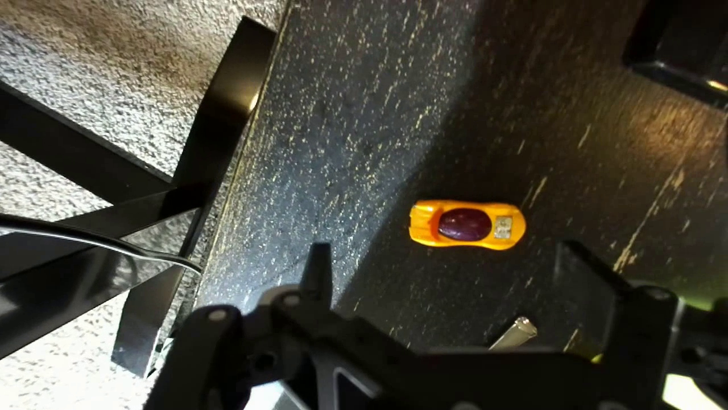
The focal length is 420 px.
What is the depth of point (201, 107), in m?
0.587
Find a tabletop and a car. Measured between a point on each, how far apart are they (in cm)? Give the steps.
Tabletop: pixel (341, 113), depth ≈ 28.0 cm
Car: pixel (467, 225), depth ≈ 26.0 cm
Gap in the image plane ≈ 10.9 cm
Depth gap = 28.0 - 26.0 = 2.0 cm
Straight-line distance = √(gap in the image plane² + depth gap²) = √(10.9² + 2.0²) = 11.1 cm
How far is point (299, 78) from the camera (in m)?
0.280
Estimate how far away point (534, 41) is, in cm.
25.5
